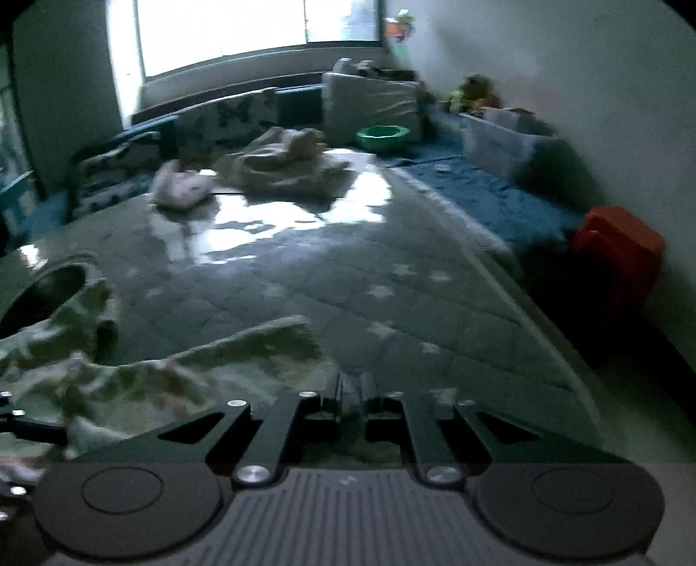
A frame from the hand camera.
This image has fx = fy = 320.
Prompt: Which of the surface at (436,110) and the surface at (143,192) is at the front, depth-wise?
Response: The surface at (143,192)

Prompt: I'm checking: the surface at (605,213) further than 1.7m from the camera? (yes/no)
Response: No

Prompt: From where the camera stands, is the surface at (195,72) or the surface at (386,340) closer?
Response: The surface at (386,340)

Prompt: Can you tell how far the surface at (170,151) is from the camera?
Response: 1.52m

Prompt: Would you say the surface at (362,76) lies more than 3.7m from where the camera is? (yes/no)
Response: No

